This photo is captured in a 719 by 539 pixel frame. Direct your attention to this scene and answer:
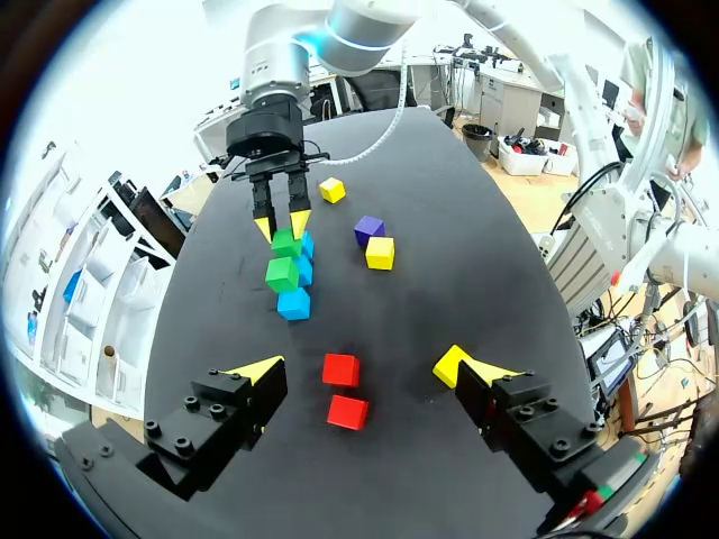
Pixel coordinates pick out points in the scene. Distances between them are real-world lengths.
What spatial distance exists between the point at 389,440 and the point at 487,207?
0.363 m

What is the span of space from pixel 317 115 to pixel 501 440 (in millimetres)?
2262

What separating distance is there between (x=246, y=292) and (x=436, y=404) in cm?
29.8

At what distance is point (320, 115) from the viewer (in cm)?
170.8

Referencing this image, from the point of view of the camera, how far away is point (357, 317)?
0.914 feet

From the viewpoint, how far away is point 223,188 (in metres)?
0.533

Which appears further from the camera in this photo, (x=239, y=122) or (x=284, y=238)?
(x=284, y=238)

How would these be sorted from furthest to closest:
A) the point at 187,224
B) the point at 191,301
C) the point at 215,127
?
the point at 215,127 → the point at 187,224 → the point at 191,301

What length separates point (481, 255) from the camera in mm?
300

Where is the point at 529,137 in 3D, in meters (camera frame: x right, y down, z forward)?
(1.401, -1.205, 1.467)

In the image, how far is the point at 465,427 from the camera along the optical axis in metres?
0.191

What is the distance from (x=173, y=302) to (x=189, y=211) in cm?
116.3

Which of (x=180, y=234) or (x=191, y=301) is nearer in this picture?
(x=191, y=301)

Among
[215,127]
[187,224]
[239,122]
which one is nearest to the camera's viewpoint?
[239,122]

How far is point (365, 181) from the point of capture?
0.424 m

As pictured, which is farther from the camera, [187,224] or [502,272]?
[187,224]

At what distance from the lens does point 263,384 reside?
77mm

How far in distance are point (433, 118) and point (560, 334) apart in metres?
0.645

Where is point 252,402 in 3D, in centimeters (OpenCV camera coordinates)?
(-4.1, 4.5, 6.6)

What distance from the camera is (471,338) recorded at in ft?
0.796

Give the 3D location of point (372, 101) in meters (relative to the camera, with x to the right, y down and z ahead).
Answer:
(0.014, -1.104, 1.218)

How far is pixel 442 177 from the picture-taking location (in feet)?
1.322

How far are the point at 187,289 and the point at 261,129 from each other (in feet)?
1.108
